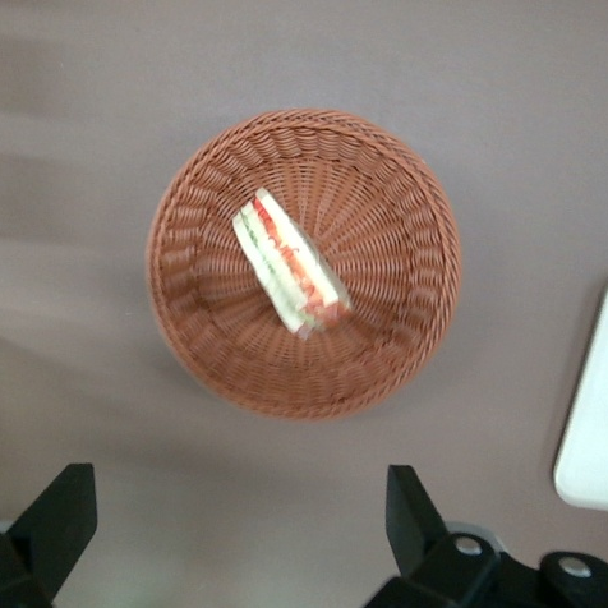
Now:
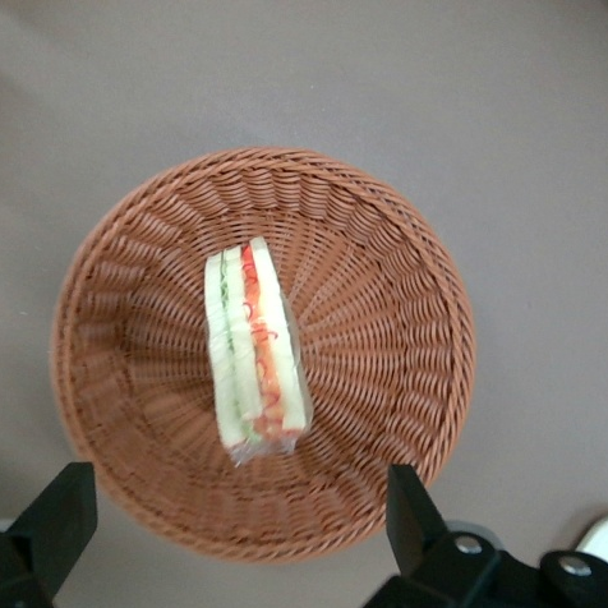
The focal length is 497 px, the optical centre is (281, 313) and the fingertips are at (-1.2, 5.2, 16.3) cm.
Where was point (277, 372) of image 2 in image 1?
[307, 272]
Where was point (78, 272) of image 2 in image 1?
[153, 267]
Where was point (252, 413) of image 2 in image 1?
[301, 304]
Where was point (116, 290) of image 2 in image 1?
[182, 269]
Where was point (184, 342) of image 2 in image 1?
[243, 285]
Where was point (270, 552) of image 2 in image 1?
[362, 400]
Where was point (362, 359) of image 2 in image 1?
[371, 242]
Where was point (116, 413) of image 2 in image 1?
[219, 352]
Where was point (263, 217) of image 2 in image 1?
[258, 172]
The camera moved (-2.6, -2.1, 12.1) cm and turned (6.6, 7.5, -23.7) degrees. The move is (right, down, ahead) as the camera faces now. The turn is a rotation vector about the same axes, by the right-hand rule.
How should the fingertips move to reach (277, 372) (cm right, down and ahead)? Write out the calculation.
Same point in image 1: (307, 272)
Lens distortion: small
With the camera's turn undone = (307, 272) rotated by (-6.6, -7.5, 23.7) degrees = (246, 328)
Disparity in y = 328 − 372 = -44 px
Pixels from centre = 328 − 313 = 15 px
Depth = (focal length × move down − pixels from centre × move ahead) / disparity = (497 × (-2.1) − 15 × 12.1) / (-44) = (-1043.7 − 181.5) / (-44) = -1225.2 / (-44) = 27.8 cm
Right of the camera = (x − centre x) × depth / focal length = (277 − 281) × 27.8 / 497 = -0.2 cm
Down from the camera = (y − centre y) × depth / focal length = (372 − 313) × 27.8 / 497 = 3.3 cm
Offset = (right, down, depth) − fingertips = (-0.2, 3.3, 27.8) − (-1.2, 5.2, 16.3) = (1.0, -1.9, 11.5) cm
Would closing now pinch that exact spot? no
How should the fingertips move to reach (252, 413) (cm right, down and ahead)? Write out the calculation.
Same point in image 1: (301, 304)
Lens distortion: small
With the camera's turn undone = (301, 304) rotated by (-6.6, -7.5, 23.7) degrees = (228, 355)
Disparity in y = 355 − 413 = -58 px
Pixels from centre = 355 − 313 = 42 px
Depth = (focal length × move down − pixels from centre × move ahead) / disparity = (497 × (-2.1) − 42 × 12.1) / (-58) = (-1043.7 − 508.2) / (-58) = -1551.9 / (-58) = 26.8 cm
Right of the camera = (x − centre x) × depth / focal length = (252 − 281) × 26.8 / 497 = -1.6 cm
Down from the camera = (y − centre y) × depth / focal length = (413 − 313) × 26.8 / 497 = 5.4 cm
Offset = (right, down, depth) − fingertips = (-1.6, 5.4, 26.8) − (-1.2, 5.2, 16.3) = (-0.4, 0.2, 10.5) cm
Would closing now pinch that exact spot? no
